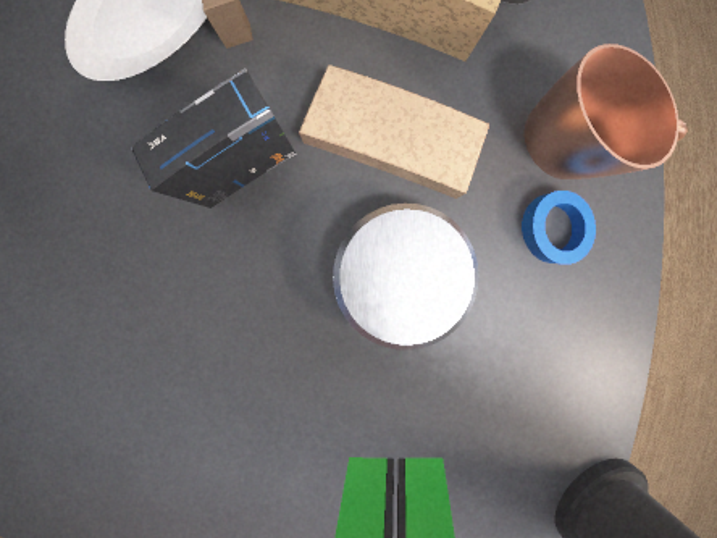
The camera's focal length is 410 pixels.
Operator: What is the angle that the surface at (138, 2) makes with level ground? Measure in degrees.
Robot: Approximately 0°
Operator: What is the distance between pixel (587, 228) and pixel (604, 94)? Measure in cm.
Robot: Approximately 9 centimeters
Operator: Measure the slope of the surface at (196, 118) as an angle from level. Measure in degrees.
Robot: Approximately 0°
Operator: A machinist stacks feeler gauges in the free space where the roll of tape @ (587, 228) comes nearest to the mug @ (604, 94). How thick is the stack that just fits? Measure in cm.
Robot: Approximately 1 centimeter
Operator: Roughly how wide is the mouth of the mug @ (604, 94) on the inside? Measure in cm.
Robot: Approximately 7 centimeters
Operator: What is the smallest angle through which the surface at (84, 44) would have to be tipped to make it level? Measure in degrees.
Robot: Approximately 23°
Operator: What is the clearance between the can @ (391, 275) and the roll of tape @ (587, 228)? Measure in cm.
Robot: Approximately 5 centimeters
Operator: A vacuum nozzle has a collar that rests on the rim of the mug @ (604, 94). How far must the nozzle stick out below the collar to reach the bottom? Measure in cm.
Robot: Approximately 8 centimeters
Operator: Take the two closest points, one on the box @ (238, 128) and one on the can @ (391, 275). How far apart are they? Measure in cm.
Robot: Approximately 6 centimeters
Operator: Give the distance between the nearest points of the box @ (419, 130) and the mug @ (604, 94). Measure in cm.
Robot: Approximately 3 centimeters
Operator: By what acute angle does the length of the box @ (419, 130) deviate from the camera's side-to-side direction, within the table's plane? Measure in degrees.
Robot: Approximately 20°
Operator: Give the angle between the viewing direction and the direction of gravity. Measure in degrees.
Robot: Approximately 2°
